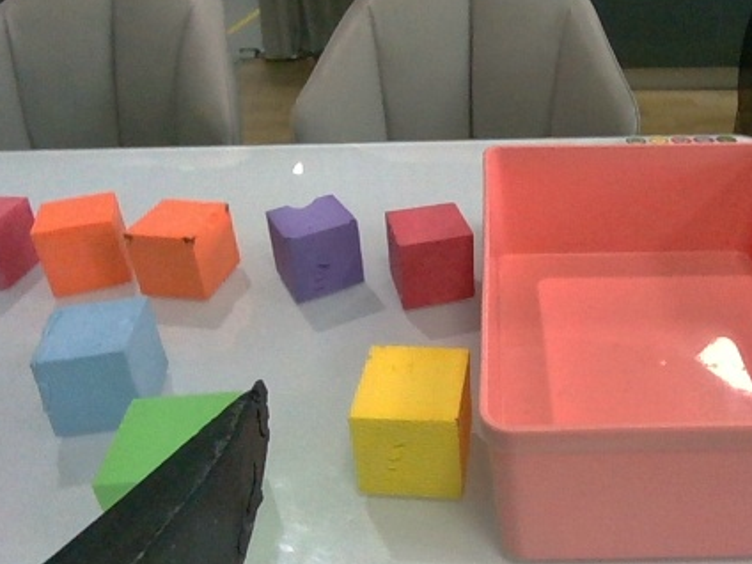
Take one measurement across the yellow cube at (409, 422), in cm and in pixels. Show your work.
Actual size ≈ 8.6 cm
Edge pixels: (409, 346), (409, 497)
Size in pixels = 497 - 346 = 151 px
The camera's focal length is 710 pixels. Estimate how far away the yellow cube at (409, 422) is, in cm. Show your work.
Distance = focal length · actual size / size in pixels = 710 · 8.6 / 151 = 40.4 cm
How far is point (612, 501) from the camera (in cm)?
34.0
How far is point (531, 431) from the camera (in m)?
0.31
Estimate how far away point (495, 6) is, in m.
1.05
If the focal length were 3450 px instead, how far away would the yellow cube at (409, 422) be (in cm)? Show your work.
Distance = focal length · actual size / size in pixels = 3450 · 8.6 / 151 = 196.5 cm
